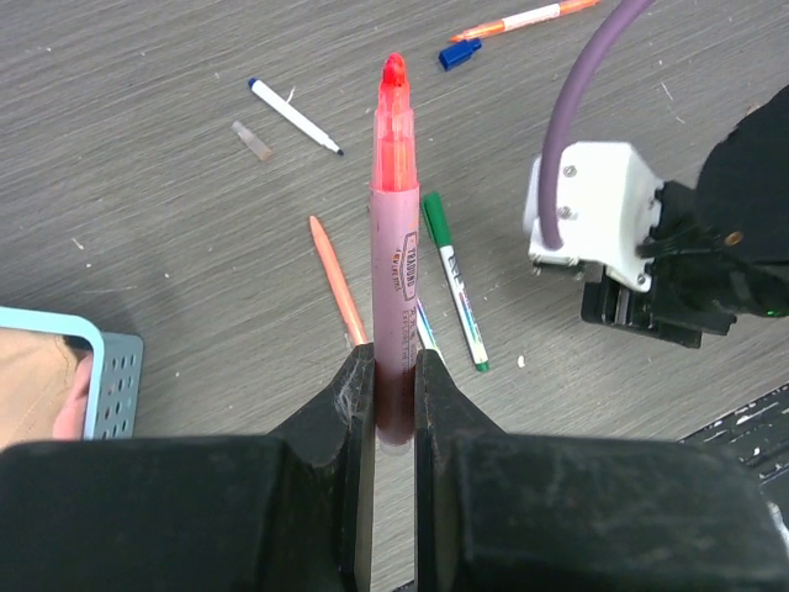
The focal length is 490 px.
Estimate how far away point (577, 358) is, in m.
0.384
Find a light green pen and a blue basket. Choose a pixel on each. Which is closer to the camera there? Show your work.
Light green pen: at (432, 204), depth ≈ 36.6 cm
Blue basket: at (111, 412), depth ≈ 29.8 cm
Depths: 29.8 < 36.6
Answer: blue basket
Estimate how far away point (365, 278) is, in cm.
36.8
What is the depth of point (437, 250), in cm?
37.4
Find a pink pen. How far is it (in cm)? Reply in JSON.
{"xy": [396, 185], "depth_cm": 10.0}
